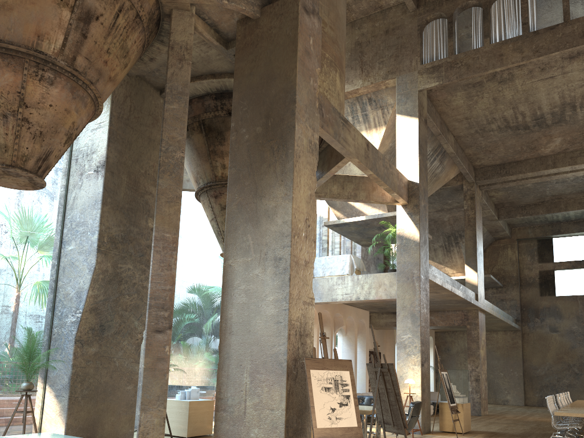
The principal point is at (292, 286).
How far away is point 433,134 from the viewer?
16.6 metres

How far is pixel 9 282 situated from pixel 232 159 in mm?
39730

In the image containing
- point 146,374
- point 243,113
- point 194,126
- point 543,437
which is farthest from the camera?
point 543,437

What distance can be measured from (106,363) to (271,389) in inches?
144

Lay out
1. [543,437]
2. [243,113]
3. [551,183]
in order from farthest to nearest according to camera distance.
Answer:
[551,183] → [543,437] → [243,113]

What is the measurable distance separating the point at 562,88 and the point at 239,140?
11.3 meters

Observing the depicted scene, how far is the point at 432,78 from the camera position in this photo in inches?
515

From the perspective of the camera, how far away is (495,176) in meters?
19.0

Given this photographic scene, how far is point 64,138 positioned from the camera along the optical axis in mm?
6462

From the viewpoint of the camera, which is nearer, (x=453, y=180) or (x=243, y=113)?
(x=243, y=113)

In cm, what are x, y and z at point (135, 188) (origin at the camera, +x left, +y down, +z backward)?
(272, -170, -869)

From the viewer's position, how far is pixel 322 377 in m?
5.88

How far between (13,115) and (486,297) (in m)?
25.6

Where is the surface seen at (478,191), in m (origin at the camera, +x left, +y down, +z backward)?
(-7.41, -3.76, -19.88)

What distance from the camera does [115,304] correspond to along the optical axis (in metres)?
8.38

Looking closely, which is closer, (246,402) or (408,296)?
(246,402)

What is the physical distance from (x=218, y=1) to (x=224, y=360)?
16.0 feet

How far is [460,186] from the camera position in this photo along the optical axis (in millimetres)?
19860

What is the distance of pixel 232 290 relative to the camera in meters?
6.63

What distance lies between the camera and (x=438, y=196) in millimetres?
21076

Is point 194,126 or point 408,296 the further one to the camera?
point 408,296

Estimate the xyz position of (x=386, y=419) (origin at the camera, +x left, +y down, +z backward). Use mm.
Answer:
(-1441, 2026, -7653)

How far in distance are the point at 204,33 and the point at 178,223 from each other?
3.09 m
